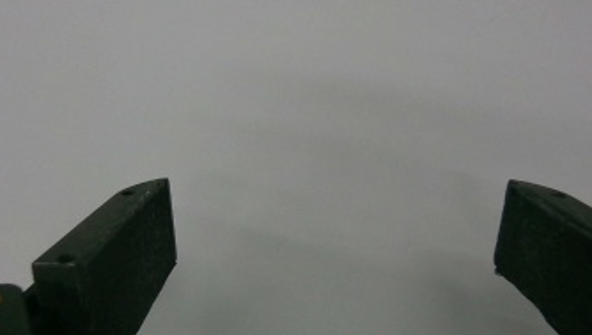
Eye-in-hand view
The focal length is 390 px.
closer: the spot at (442,215) or the spot at (66,31): the spot at (442,215)
closer: the spot at (142,94) or the spot at (405,312): the spot at (405,312)
closer: the spot at (527,144) or the spot at (319,34): the spot at (527,144)
